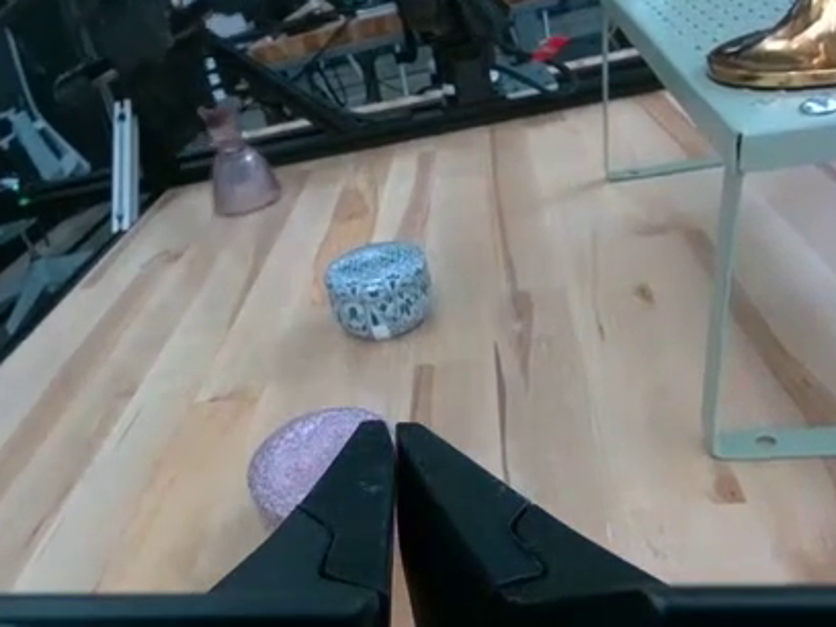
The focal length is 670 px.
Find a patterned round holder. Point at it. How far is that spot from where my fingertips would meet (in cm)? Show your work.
Where the fingertips would meet: pixel (406, 459), depth ≈ 10.9 cm
Patterned round holder: pixel (378, 277), depth ≈ 37.5 cm
Ahead = object depth - fingertip depth = 37.5 - 10.9 = 26.6 cm
Right of the fingertips ≈ 1.0 cm
Down from the fingertips ≈ -5.7 cm
Distance = √(ahead² + right² + down²) = √(26.6² + 1.0² + (-5.7)²) = 27.2 cm
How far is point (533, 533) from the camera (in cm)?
6.9
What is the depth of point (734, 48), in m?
0.23
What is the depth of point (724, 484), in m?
0.25
